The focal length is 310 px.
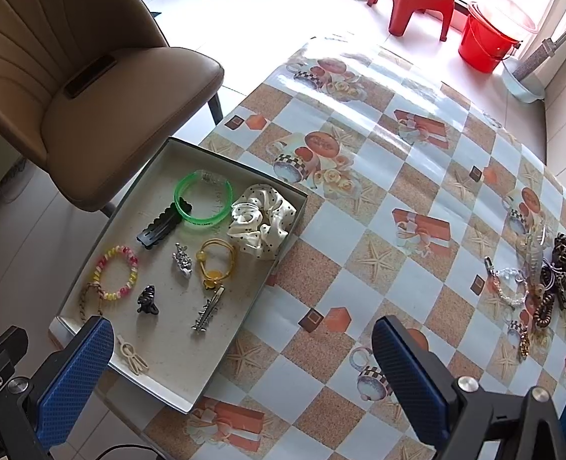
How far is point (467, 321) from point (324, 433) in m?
0.237

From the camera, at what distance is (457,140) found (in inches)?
17.47

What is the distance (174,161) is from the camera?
1.350 feet

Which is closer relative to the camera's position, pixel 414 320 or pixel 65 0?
pixel 414 320

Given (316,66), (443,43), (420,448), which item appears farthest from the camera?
(443,43)

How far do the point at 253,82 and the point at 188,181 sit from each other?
1.002 metres

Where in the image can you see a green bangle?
[202, 199]

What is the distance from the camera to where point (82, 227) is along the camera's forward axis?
38.43 inches

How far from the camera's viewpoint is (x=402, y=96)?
46.9cm

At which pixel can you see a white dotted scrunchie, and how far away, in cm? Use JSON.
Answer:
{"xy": [262, 218], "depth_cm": 36.0}

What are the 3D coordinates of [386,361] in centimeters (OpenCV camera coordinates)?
(3.8, 4.6, 9.9)

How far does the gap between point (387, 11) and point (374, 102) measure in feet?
5.229

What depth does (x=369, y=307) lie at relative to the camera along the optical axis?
14.19 inches

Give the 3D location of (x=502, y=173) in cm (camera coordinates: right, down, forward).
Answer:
(38.4, -9.6, 42.7)

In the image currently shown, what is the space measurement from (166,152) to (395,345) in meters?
0.395

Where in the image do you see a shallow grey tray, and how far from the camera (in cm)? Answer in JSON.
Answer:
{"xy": [177, 354], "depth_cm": 32.9}

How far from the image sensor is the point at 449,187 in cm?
42.0

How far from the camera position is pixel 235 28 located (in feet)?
4.440

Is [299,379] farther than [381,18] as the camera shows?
No

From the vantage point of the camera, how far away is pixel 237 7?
1.429m

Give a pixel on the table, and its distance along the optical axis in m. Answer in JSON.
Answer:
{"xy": [400, 170], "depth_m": 0.426}
